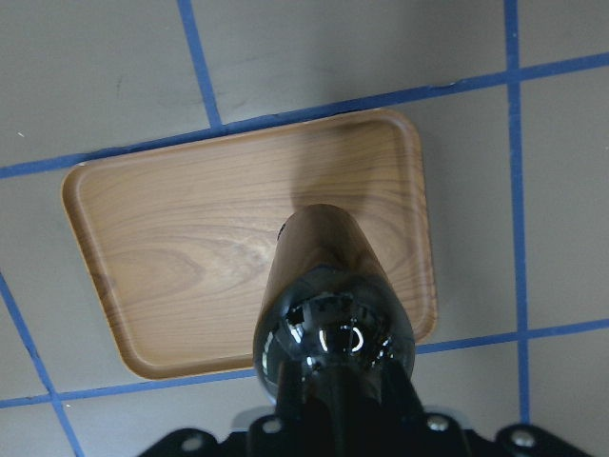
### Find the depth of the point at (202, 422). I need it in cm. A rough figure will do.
47

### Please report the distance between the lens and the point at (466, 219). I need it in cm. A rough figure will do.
39

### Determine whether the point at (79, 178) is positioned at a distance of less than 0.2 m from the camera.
no

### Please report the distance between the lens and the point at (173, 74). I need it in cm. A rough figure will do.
35

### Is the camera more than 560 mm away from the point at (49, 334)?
no

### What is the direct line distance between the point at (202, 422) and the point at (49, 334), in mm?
179

